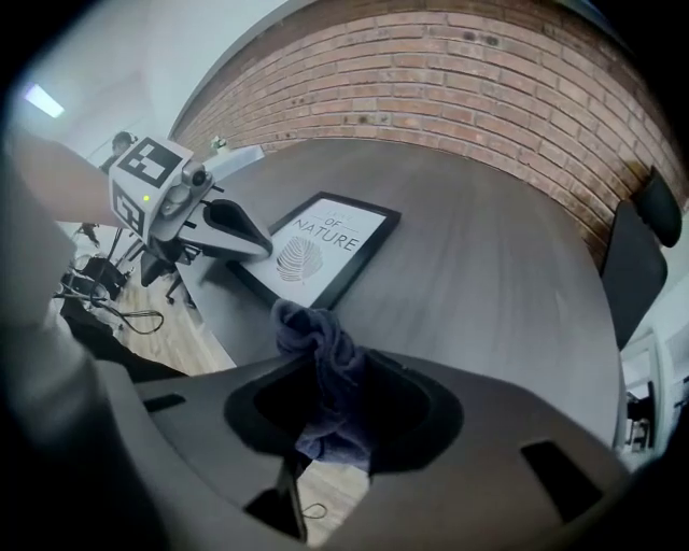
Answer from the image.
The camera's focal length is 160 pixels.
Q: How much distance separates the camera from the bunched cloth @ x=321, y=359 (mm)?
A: 88 millimeters
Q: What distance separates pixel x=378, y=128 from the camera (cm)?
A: 54.2 centimeters
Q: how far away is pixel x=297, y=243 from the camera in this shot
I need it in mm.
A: 210 millimeters
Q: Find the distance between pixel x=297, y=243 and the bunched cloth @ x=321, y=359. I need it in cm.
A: 15.8 centimeters
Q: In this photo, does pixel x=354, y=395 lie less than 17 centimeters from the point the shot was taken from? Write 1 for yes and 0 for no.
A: 1
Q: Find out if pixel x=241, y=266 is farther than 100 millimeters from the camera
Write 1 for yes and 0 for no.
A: 1
